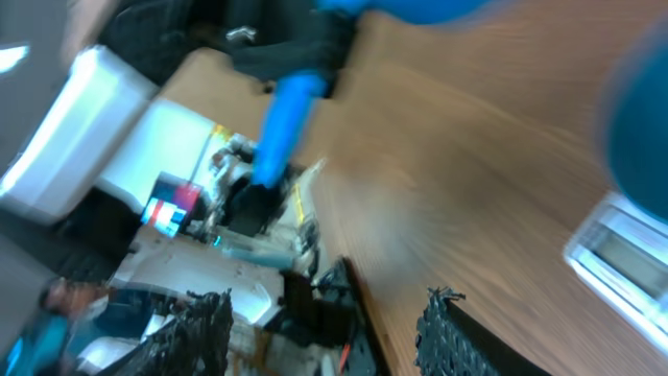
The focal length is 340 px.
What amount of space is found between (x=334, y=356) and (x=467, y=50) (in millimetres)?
538

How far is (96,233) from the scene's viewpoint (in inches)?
13.82

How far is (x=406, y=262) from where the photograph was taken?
49.8 cm

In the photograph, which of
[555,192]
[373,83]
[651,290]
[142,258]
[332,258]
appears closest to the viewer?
[651,290]

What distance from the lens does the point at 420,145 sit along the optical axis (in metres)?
0.573

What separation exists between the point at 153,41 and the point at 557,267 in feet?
1.282

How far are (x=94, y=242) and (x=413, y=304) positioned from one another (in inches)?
15.19

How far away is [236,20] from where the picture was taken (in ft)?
0.548

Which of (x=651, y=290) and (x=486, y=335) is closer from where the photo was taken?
(x=486, y=335)

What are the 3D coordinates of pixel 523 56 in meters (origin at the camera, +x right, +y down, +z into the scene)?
(0.253, -0.170, 0.442)

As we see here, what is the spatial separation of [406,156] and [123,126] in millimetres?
439

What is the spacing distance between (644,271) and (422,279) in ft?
0.812

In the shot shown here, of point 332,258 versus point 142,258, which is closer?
point 142,258

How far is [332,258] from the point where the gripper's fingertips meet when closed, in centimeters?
61.1

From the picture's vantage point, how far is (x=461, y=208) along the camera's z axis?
1.453 ft

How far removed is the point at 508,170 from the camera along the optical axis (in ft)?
1.311

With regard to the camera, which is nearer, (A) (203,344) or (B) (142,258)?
(A) (203,344)

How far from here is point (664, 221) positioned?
0.187 m

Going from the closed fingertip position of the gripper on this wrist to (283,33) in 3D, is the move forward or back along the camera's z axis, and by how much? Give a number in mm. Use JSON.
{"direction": "forward", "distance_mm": 46}

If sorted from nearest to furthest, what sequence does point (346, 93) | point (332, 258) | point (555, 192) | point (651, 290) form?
point (651, 290) < point (555, 192) < point (332, 258) < point (346, 93)

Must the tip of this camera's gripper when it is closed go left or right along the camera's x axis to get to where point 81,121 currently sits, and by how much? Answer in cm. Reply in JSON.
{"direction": "left", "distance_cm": 20.4}

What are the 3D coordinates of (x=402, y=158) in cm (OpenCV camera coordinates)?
(12.8, -5.0, 60.8)

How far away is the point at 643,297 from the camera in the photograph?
9.56 inches

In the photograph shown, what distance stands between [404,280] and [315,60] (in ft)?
1.386

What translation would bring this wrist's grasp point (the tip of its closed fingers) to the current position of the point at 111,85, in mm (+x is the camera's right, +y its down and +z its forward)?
(-170, -113, 164)

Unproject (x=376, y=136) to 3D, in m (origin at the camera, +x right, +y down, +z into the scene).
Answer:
(0.096, -0.106, 0.721)

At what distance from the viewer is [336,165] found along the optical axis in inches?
33.45
